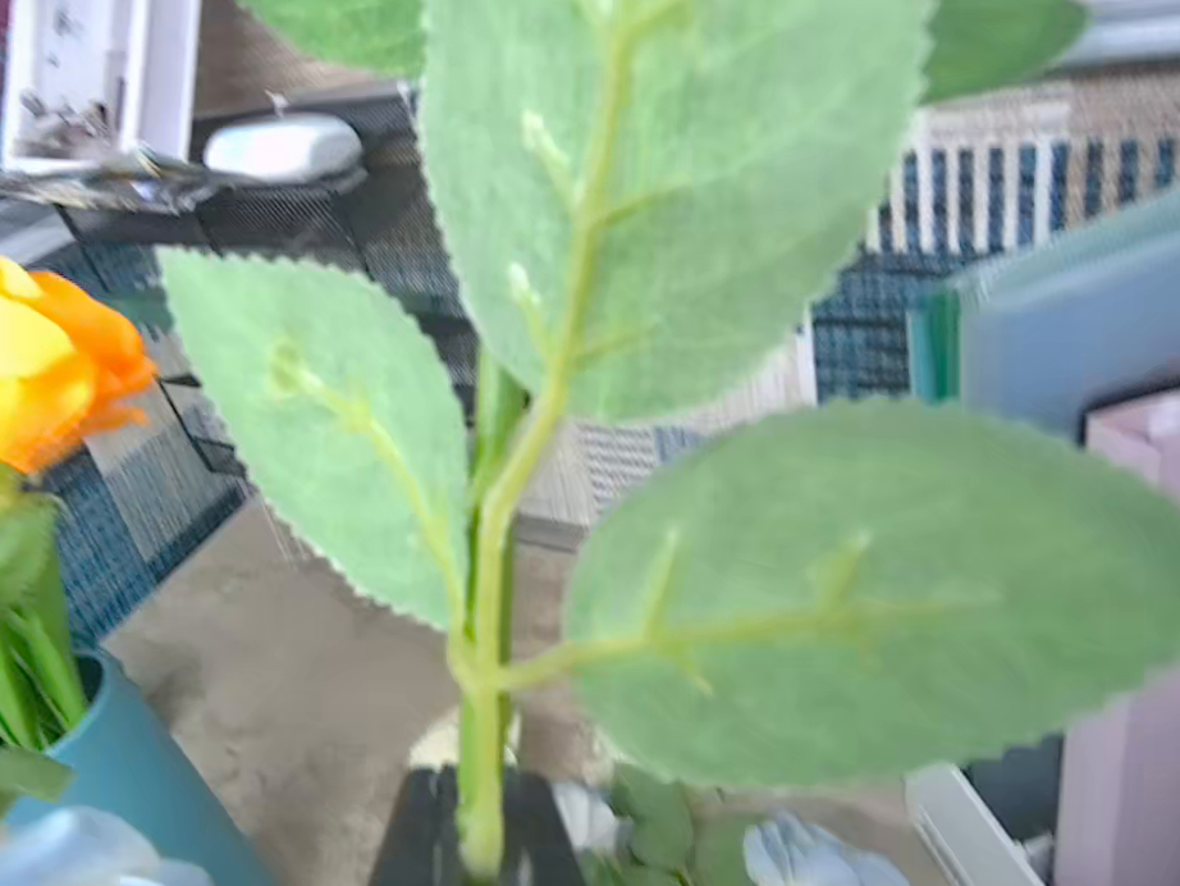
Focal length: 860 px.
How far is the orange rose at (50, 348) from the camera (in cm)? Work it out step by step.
Actual size: about 5.8 cm
Opposite edges: (18, 468), (69, 282)
Apparent size = sqrt((69 - 18)^2 + (468 - 282)^2) = 193 px
Depth = focal length * actual size / apparent size = 860 * 5.8 / 193 = 25.8 cm
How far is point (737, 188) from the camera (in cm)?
6.6
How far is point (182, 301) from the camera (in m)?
0.086
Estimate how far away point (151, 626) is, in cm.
82.8
